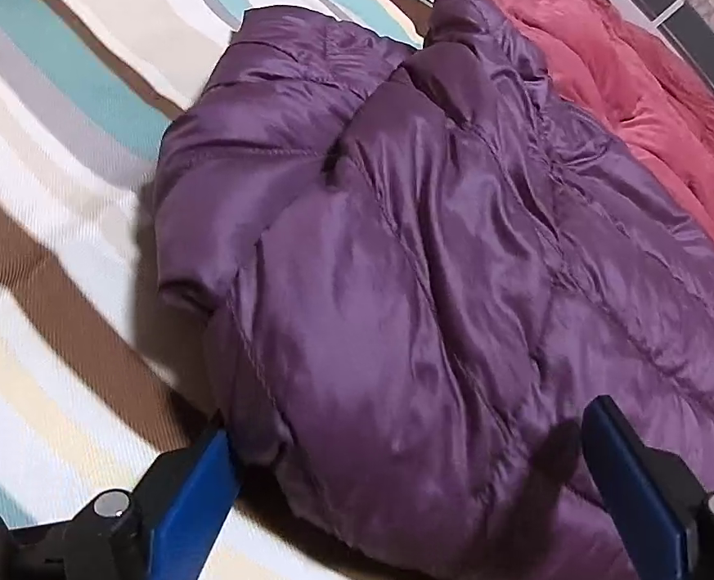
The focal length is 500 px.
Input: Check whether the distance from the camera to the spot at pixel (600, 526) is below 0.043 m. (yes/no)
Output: no
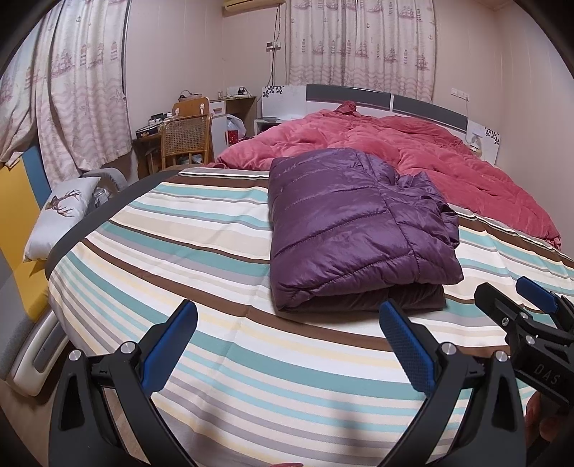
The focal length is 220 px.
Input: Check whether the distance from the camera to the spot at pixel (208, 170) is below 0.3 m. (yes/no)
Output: no
